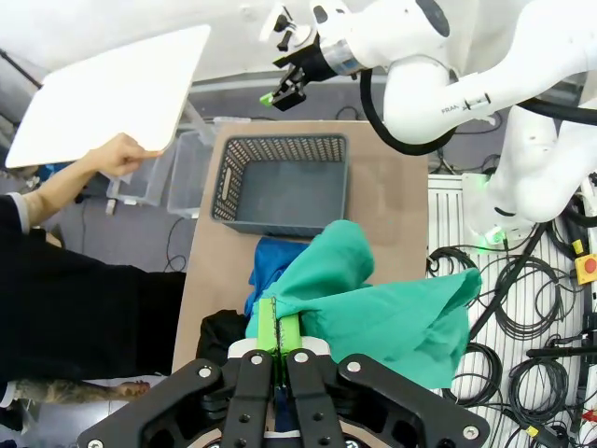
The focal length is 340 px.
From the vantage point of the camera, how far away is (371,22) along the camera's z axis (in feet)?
1.271

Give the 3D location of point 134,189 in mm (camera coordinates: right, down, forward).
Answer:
(-1071, -228, 2031)

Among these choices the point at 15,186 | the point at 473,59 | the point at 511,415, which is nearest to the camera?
the point at 511,415

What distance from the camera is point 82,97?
1233 mm

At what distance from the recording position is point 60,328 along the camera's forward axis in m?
0.602

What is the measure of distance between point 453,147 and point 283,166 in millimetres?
1266

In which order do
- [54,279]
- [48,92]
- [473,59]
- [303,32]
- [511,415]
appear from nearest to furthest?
[303,32] < [54,279] < [511,415] < [48,92] < [473,59]

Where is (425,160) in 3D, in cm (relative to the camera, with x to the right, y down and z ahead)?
(32.3, -16.3, 80.3)

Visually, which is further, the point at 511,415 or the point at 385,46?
the point at 511,415

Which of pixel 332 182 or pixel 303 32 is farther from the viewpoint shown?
pixel 332 182

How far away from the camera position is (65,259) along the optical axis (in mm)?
680

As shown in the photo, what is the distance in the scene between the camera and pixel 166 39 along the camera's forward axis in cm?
119.8

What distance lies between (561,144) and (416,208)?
39.4cm

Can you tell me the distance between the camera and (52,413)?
175.8 cm

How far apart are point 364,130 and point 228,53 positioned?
1502mm

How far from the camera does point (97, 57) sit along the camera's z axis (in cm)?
131.1

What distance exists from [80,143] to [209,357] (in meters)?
1.037

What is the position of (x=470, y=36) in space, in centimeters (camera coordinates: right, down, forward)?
(92.9, -101.1, 145.2)

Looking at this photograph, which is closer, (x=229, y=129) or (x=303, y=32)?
(x=303, y=32)

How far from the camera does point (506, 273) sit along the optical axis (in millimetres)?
801

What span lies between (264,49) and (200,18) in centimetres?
44.4

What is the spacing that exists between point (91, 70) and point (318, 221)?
1.354 m

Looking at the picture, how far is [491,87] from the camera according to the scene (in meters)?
0.347
